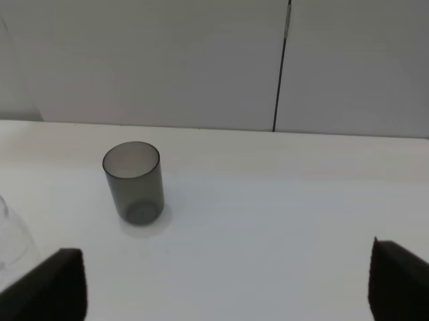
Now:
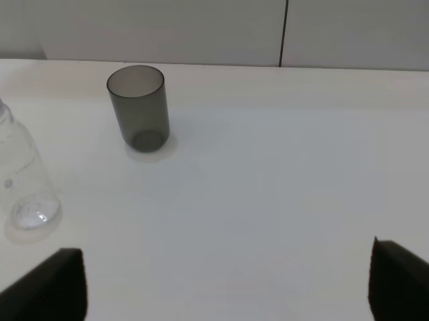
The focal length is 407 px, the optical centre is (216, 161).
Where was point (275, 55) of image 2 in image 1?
[268, 120]
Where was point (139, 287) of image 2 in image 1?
out of view
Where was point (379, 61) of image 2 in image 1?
[370, 127]
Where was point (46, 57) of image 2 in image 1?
[42, 119]
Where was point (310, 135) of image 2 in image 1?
[304, 206]
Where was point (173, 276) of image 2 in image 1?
out of view
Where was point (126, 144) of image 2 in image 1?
[120, 218]
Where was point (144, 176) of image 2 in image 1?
[138, 252]
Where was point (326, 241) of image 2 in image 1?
out of view
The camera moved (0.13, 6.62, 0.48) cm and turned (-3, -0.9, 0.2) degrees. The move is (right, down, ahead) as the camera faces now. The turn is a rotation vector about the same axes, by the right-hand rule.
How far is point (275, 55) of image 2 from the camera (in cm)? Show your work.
Match in image 1: (268, 120)
Lens distortion: small
With the camera's turn undone = (268, 120) rotated by (3, 0.9, -0.2) degrees = (275, 98)
Parallax in y = 98 - 55 = 43 px
Pixels from centre = 98 - 161 = -63 px
Depth = (focal length * move down - pixels from centre * move ahead) / parallax = (407 * 6.62 - (-63) * 0.48) / 43 = (2694.34 - (-30.24)) / 43 = 2724.58 / 43 = 63.4 cm
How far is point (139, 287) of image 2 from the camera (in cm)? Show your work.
Match in image 1: out of view, so can't triangulate
Estimated depth: about 39.4 cm
